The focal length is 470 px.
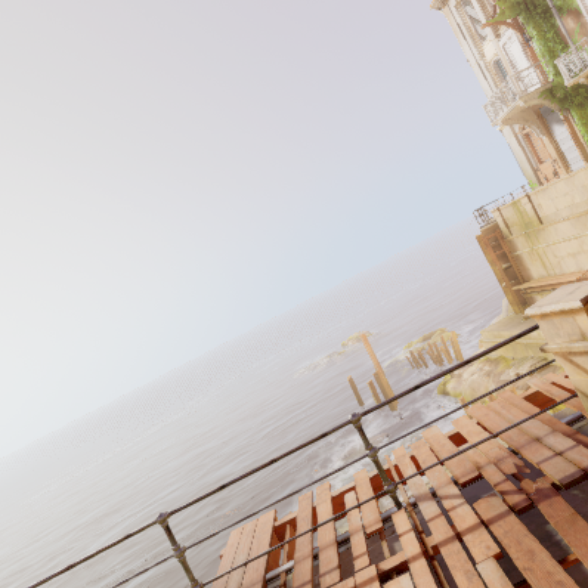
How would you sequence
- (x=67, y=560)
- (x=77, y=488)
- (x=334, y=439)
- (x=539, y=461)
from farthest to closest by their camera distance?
(x=77, y=488) → (x=67, y=560) → (x=334, y=439) → (x=539, y=461)

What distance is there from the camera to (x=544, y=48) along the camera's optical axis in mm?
21030

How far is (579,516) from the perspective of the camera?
3.05 meters

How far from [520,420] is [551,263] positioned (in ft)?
62.6

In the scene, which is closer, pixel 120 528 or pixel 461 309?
pixel 120 528

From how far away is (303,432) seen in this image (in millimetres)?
39667

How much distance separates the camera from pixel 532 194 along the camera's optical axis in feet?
65.1

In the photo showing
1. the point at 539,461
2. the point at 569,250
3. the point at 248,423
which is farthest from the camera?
the point at 248,423

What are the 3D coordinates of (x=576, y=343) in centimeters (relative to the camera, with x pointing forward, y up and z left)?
(374, -40, -232)

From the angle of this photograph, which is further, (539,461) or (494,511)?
(539,461)

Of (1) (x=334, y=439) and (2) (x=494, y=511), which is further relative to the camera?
(1) (x=334, y=439)

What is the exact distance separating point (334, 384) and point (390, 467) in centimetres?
4717

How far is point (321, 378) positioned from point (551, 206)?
4295 cm

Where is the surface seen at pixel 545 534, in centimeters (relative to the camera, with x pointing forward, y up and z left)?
(317, -164, -173)

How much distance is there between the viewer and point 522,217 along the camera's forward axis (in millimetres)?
21242

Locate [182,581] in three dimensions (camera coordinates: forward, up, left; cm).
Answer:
(2449, -1452, 555)

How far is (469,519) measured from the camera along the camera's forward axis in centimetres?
356

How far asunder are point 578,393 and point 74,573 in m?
40.2

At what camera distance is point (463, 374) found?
26.4 m

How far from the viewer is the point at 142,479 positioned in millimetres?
55073

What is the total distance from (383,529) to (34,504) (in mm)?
93431

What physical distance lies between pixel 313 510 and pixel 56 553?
47298mm

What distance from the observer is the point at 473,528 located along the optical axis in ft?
11.3
